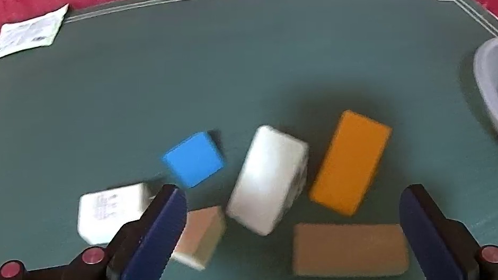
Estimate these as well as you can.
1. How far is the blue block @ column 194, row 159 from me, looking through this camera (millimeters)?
approx. 202 millimeters
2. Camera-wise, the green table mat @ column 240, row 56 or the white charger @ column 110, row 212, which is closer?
the white charger
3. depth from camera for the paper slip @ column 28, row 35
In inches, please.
approx. 14.2 inches
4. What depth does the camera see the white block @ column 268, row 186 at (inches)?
approx. 7.0 inches
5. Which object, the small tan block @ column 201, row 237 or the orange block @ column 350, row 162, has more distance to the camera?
the orange block
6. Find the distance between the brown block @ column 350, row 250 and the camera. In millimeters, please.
approx. 155 millimeters
